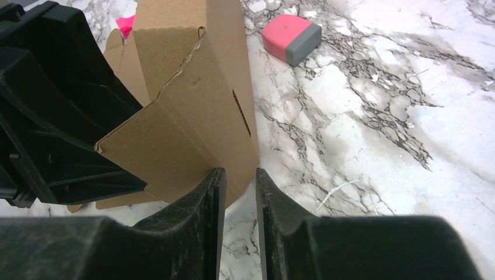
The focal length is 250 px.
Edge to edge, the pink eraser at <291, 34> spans 2.2 inches.
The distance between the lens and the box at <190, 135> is 4.6 inches.
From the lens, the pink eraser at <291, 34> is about 9.7 inches away.
